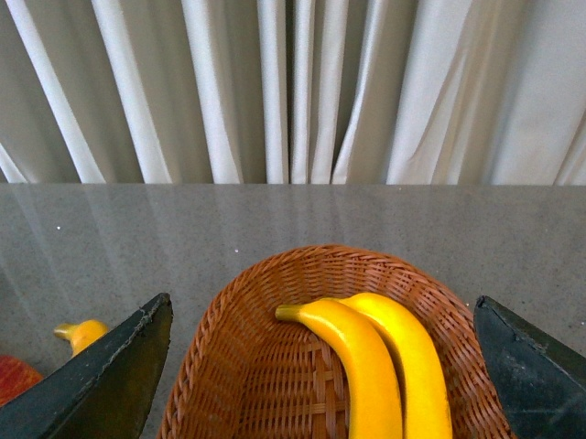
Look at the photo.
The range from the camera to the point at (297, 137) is 60.3 centimeters.
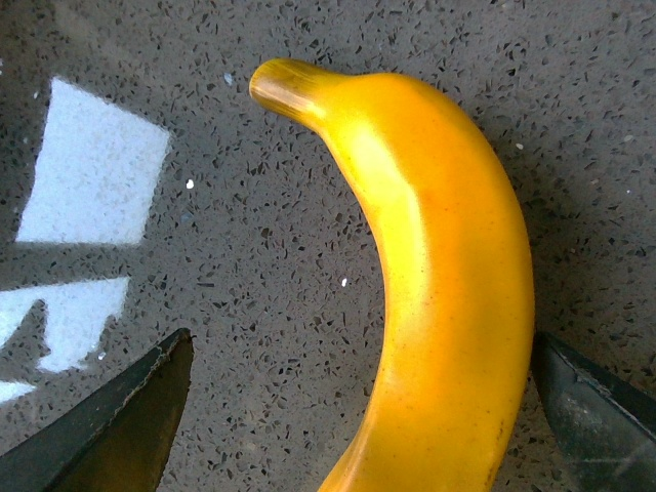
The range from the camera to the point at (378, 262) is 12.9 centimeters.
